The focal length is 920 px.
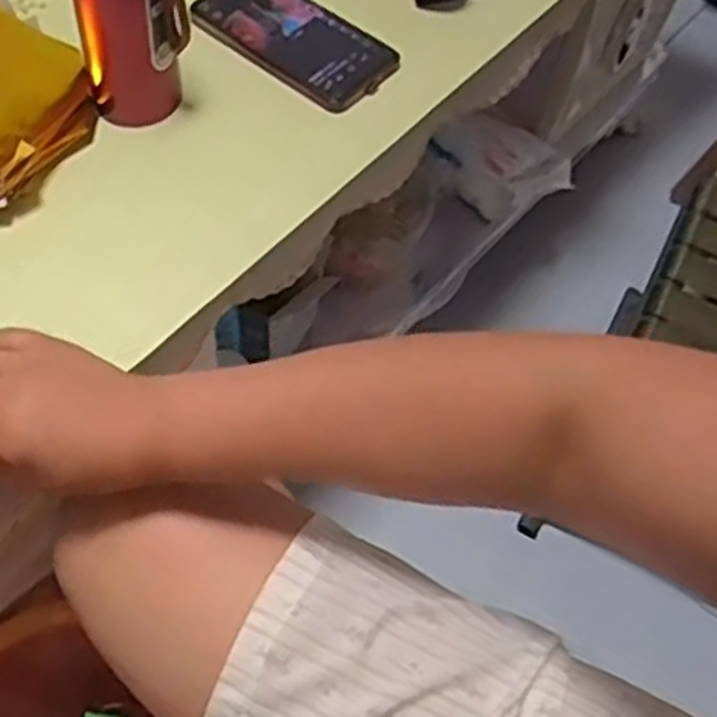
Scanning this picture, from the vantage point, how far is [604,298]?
1327mm

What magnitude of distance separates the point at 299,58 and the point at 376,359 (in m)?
0.332

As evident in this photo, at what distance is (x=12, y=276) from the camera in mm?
609

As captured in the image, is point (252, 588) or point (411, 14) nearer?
point (252, 588)

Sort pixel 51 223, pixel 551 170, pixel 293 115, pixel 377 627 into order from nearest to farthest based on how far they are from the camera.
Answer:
pixel 377 627, pixel 51 223, pixel 293 115, pixel 551 170

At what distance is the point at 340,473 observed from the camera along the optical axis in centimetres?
45.9

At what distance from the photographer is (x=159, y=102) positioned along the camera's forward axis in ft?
2.139

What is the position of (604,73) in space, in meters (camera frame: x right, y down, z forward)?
(0.271, -0.325, 1.082)

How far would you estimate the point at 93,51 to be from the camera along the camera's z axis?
609mm

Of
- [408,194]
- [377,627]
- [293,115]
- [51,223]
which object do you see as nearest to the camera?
[377,627]

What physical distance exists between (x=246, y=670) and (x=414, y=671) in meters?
0.086

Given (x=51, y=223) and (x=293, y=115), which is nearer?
(x=51, y=223)

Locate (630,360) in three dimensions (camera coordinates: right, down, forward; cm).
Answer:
(11.2, -0.1, 42.0)

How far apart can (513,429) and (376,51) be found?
381 millimetres

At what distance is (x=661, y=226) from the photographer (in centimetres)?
133.0

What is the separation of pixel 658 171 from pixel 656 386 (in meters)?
0.997

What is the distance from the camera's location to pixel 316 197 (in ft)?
2.167

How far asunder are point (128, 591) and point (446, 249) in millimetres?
685

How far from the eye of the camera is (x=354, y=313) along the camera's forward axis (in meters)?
0.994

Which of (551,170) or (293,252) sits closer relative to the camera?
(293,252)

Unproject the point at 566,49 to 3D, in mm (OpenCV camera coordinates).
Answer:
(220, -337, 1027)

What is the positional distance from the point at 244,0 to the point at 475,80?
7.59 inches

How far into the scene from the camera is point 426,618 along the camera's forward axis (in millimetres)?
520
